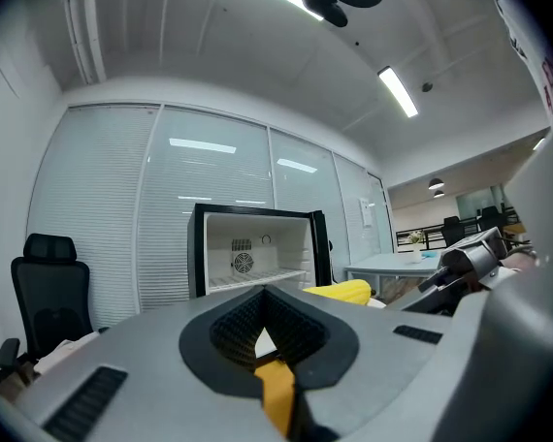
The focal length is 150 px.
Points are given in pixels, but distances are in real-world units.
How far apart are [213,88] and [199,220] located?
1.667 meters

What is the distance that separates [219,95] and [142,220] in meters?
1.392

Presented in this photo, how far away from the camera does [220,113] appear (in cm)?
110.1

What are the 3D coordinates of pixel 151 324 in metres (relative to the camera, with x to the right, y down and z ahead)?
(-0.057, 0.050, 0.047)

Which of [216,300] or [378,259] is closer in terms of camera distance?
[216,300]

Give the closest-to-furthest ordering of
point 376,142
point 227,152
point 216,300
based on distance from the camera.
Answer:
point 216,300, point 227,152, point 376,142

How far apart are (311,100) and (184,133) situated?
7.057ft

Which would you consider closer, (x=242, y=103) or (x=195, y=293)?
(x=195, y=293)

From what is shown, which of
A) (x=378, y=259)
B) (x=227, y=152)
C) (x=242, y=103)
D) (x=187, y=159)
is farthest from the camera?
(x=378, y=259)

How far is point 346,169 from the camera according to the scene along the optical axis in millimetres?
2083

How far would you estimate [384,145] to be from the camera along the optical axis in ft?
9.866

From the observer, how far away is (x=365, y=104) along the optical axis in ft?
6.929

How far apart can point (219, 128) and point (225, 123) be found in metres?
0.092

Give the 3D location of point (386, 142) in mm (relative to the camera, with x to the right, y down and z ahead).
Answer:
(2779, -1928, 2930)

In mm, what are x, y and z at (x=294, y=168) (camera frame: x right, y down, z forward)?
(192, -552, 1472)

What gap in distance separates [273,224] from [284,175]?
964 millimetres

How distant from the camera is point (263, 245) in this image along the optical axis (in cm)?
63.2

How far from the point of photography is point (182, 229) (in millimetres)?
854

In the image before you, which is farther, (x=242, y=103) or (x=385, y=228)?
(x=385, y=228)

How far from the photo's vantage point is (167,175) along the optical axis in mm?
829

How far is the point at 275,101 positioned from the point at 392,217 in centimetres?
325.9

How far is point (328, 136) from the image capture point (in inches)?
79.85

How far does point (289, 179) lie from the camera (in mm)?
1403
